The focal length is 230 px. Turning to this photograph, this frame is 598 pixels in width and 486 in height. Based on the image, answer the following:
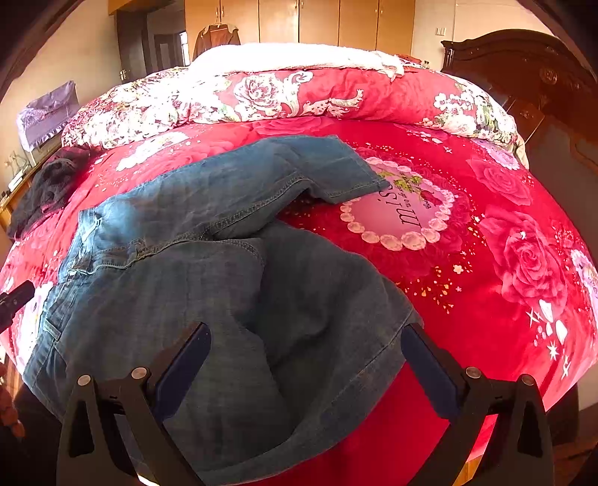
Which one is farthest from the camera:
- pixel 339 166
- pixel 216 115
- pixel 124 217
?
pixel 216 115

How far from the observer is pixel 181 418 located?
11.7 cm

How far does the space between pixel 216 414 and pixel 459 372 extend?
14.7cm

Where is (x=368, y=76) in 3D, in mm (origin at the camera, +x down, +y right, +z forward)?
(-490, 173, 461)

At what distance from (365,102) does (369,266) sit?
1.766ft

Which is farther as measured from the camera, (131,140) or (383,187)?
(131,140)

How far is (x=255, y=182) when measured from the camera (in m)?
0.318

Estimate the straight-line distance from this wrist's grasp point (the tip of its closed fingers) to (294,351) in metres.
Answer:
0.061

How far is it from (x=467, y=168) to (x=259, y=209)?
1.696 feet

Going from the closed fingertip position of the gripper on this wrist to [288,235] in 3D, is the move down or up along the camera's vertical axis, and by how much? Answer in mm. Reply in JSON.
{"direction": "up", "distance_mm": 60}

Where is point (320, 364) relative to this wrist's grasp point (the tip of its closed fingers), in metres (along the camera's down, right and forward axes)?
(0.047, 0.011, 0.036)

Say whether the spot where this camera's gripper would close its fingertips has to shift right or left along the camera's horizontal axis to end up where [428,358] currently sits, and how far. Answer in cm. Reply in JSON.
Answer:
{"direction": "right", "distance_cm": 4.9}

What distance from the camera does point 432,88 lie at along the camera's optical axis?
1.477 feet

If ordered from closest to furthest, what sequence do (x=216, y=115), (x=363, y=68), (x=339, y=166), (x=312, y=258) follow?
(x=312, y=258), (x=339, y=166), (x=363, y=68), (x=216, y=115)

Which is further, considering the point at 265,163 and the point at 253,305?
the point at 265,163

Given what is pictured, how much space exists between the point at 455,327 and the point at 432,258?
0.091 metres

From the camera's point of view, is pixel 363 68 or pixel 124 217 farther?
pixel 363 68

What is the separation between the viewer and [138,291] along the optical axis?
0.197 m

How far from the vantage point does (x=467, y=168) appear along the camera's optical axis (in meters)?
0.427

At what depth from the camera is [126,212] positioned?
11.13 inches

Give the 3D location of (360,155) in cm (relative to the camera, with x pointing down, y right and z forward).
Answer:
(-20.2, 11.1, 41.7)

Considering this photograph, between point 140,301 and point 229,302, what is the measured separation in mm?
114

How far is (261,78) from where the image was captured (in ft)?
1.582

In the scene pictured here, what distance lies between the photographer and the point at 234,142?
0.455m

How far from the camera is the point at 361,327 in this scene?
14.9cm

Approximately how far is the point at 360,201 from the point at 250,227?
0.165 meters

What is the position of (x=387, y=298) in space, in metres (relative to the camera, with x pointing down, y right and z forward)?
(0.032, 0.064, 0.168)
